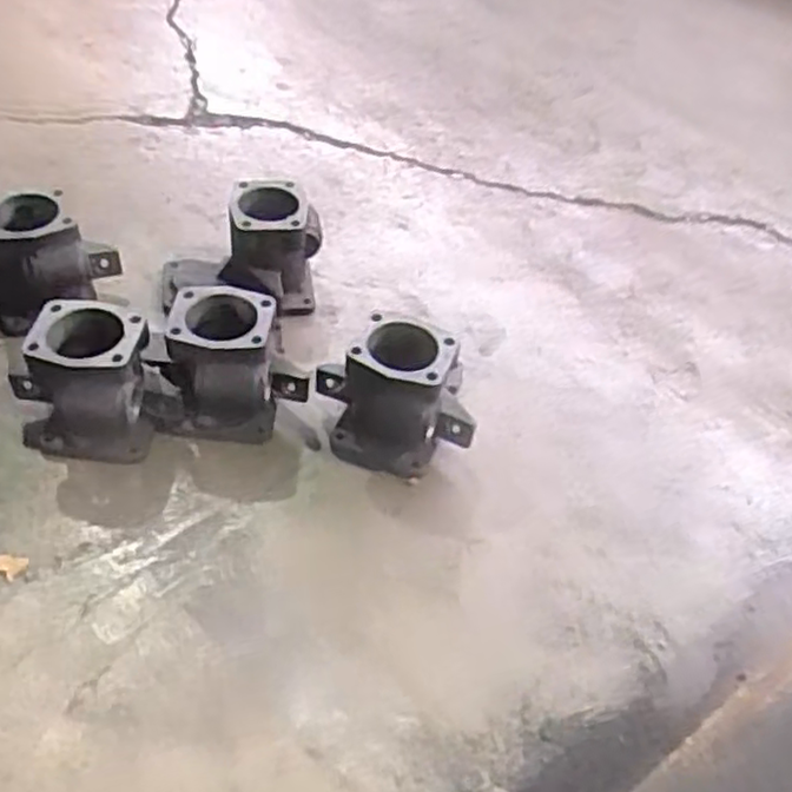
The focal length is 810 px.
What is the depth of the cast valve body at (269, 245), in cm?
101.8
